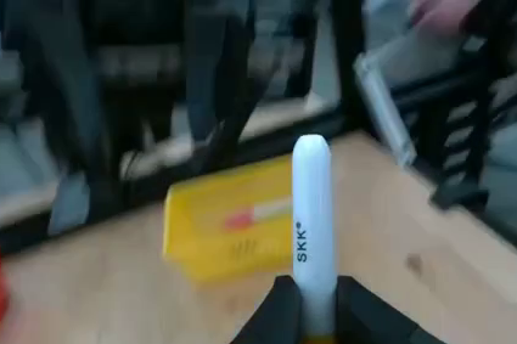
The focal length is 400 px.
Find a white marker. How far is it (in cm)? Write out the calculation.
Location: (313, 184)
Edge pixels: (313, 135), (316, 336)
Span in pixels = √((316 − 313)² + (336 − 135)²) = 201 px
True span ≈ 5.2 cm
Depth = focal length × true span ÷ span in pixels = 400 × 5.2 ÷ 201 = 10.3 cm
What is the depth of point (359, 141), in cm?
55.8
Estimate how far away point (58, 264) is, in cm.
47.4
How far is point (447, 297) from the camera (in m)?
0.334
